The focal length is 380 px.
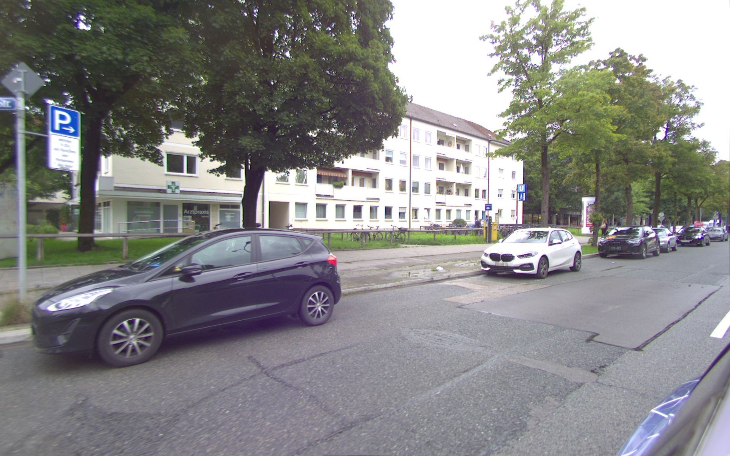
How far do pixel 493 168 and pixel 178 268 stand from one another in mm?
54796

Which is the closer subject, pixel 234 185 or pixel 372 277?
pixel 372 277

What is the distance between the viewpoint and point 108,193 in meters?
22.7

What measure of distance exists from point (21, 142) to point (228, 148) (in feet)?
23.1

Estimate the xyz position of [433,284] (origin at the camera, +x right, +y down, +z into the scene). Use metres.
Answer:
(1.87, 1.49, 9.64)

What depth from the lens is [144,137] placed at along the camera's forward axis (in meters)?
17.4

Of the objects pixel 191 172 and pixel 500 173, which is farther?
pixel 500 173

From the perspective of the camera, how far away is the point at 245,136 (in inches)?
436

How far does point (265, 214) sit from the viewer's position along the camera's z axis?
1200 inches

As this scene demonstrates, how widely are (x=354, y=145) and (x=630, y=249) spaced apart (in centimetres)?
1395

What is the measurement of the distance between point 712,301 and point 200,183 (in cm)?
2720

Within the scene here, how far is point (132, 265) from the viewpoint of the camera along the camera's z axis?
501 centimetres

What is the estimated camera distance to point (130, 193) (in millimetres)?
23442

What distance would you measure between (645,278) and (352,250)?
10.1 metres

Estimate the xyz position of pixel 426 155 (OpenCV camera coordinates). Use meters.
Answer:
(7.75, -7.61, 44.20)

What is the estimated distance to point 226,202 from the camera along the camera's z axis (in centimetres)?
2829

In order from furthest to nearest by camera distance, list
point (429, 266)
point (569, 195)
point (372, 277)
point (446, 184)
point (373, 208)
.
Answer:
point (569, 195), point (446, 184), point (373, 208), point (429, 266), point (372, 277)

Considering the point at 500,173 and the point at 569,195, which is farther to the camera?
the point at 569,195

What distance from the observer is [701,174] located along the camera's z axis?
29.8 metres

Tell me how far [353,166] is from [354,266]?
25.5 m

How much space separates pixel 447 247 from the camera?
61.8 ft

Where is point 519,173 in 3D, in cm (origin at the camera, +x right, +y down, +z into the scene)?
(2516, -757, 5967)

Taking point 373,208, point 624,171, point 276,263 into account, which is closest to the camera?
point 276,263
